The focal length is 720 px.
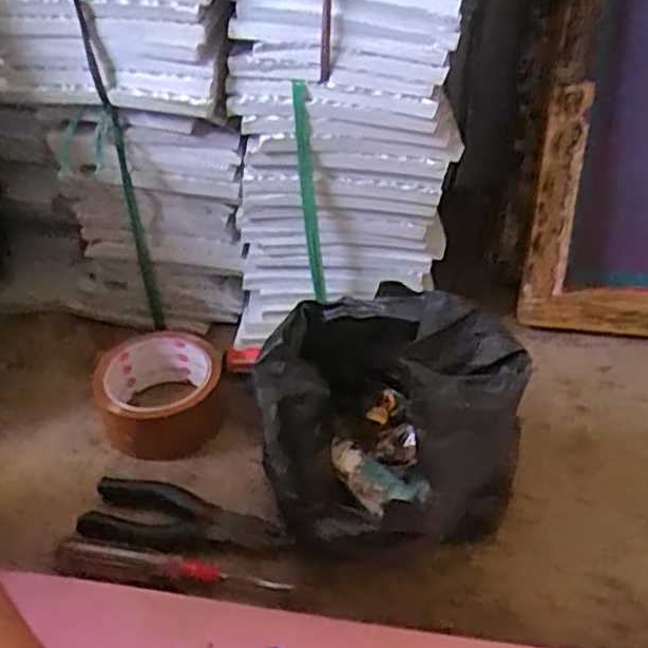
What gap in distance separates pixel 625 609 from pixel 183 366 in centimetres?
37.1

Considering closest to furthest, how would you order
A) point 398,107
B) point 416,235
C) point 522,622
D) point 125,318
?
point 522,622
point 398,107
point 416,235
point 125,318

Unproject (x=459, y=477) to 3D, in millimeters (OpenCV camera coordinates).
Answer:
(75, 85, 399)

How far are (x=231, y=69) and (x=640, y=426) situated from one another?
0.420 meters

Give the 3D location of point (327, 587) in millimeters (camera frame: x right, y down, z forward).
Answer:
(2, 170, 468)

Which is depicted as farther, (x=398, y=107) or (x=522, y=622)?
(x=398, y=107)

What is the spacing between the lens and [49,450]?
563mm

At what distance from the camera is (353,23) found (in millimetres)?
477

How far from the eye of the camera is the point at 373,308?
0.486m

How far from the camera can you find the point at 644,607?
0.465 meters

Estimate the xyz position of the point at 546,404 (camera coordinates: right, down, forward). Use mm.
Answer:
(183, 66, 591)

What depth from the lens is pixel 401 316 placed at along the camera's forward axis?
0.479 m

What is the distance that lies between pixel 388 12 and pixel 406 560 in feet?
1.195

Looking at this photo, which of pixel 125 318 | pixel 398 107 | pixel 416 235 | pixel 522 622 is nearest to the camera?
pixel 522 622

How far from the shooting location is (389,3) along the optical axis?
0.469 metres

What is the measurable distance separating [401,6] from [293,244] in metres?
0.200

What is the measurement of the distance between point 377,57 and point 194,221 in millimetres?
201

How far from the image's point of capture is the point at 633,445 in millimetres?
564

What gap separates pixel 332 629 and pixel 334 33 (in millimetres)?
382

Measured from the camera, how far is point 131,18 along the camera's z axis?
1.562 feet

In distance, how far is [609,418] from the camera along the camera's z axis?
58.7 centimetres

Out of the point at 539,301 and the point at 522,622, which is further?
the point at 539,301

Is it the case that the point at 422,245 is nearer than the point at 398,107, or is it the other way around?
the point at 398,107
